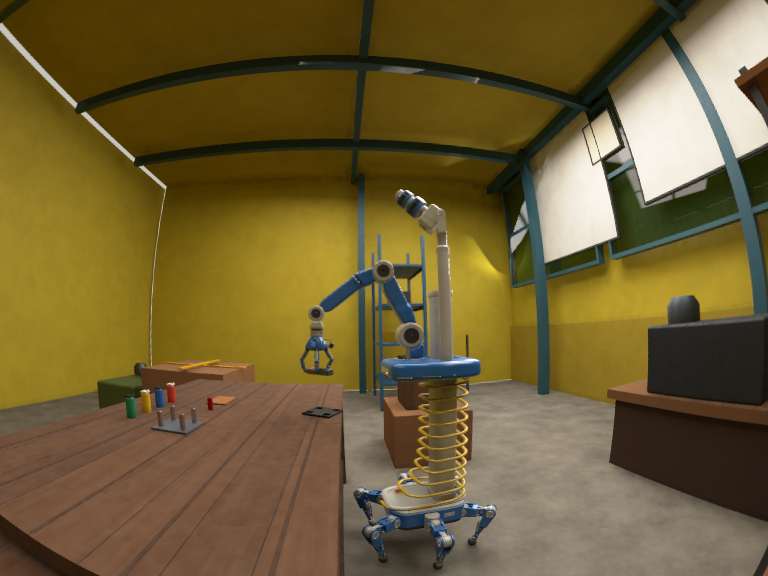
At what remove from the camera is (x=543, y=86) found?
10.544 feet

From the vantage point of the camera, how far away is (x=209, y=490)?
0.566 m

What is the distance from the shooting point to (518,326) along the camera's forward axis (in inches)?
234.04

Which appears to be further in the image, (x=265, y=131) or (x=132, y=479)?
(x=265, y=131)

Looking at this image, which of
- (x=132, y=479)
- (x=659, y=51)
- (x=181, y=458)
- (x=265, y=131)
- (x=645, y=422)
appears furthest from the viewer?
(x=265, y=131)

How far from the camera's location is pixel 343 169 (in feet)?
19.593

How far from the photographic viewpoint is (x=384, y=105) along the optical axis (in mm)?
4056

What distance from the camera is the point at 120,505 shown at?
1.295 feet

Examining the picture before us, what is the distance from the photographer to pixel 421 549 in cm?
121.8

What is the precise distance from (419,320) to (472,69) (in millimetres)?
4384

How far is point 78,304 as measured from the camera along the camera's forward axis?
132.32 inches

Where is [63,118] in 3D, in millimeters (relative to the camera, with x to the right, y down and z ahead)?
(-4576, -2420, 2483)

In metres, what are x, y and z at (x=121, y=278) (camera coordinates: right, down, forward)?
(-4.814, -0.174, 4.550)

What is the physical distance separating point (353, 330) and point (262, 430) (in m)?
4.854

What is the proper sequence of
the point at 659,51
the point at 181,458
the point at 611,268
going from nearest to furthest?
the point at 181,458 < the point at 659,51 < the point at 611,268

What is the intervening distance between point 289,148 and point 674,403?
5.452 meters

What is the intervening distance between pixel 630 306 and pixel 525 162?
3026 millimetres

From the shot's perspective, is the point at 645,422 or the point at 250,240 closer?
the point at 645,422

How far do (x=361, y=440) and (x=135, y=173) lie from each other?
6.189m

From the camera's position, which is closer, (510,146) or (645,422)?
(645,422)

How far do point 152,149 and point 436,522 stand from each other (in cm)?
643.2

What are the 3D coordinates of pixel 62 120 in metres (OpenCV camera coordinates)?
(-4.575, -2.384, 2.475)

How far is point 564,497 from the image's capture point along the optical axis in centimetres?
149.6
